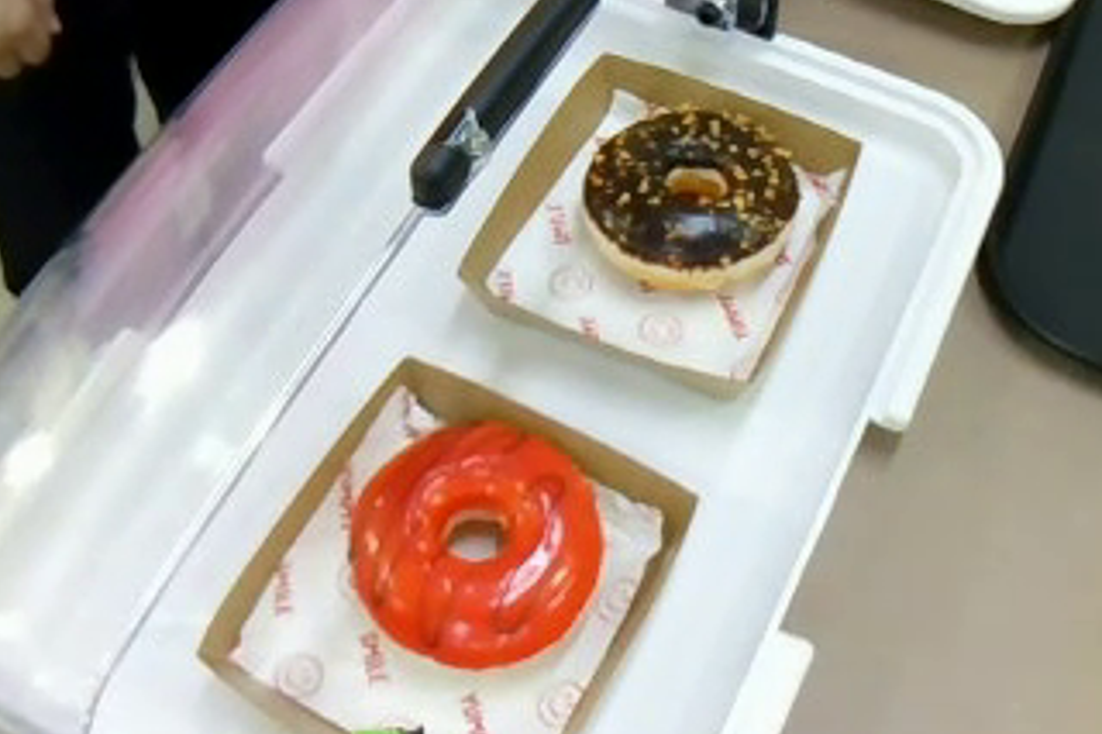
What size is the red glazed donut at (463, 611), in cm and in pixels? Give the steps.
Physical span ≈ 8.8 cm
Edge pixels: (352, 544), (600, 544)
Apparent span = 600 - 352 = 248 px
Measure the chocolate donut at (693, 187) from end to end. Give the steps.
Physical span ≈ 9.2 cm
Edge pixels: (583, 190), (796, 207)
Apparent span = √((796 - 583)² + (207 - 190)²) = 214 px
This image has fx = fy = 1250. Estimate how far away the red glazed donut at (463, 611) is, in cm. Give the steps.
Distance from the camera = focal length × physical span / apparent span = 1250 × 8.8 / 248 = 44.4 cm
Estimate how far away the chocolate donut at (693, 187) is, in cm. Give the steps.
Distance from the camera = focal length × physical span / apparent span = 1250 × 9.2 / 214 = 53.7 cm
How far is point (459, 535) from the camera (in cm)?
44.7
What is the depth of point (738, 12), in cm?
56.5
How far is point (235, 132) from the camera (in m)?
0.349
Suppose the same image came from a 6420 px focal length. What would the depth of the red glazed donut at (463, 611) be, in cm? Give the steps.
Distance from the camera = focal length × physical span / apparent span = 6420 × 8.8 / 248 = 227.8 cm
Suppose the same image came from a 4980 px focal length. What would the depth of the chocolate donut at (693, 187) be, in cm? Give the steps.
Distance from the camera = focal length × physical span / apparent span = 4980 × 9.2 / 214 = 214.1 cm
